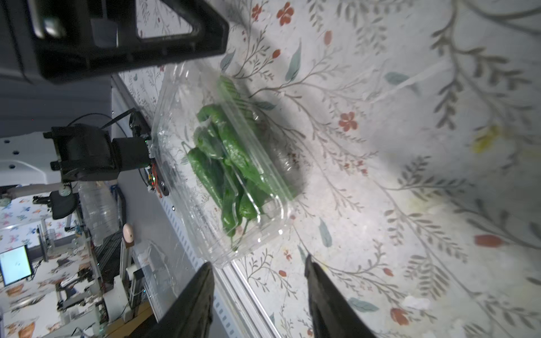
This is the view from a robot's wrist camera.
Question: How far forward along the approach axis does the pepper at [207, 169] sit relative to the gripper's fingertips? Answer in a sentence.
Answer: Along where the gripper points, the separation between its tips and the pepper at [207, 169] is 12.8 centimeters.

Question: Does reaching the container at [228, 167] mean moving the hand left or right? Answer in a sentence.
Answer: Aligning the TCP with the container at [228, 167] requires a shift to the left.

Question: Which way is the pepper at [207, 169] from the gripper, left or right? Answer in a sentence.
Answer: In the photo, the pepper at [207, 169] is found to the left of the gripper.

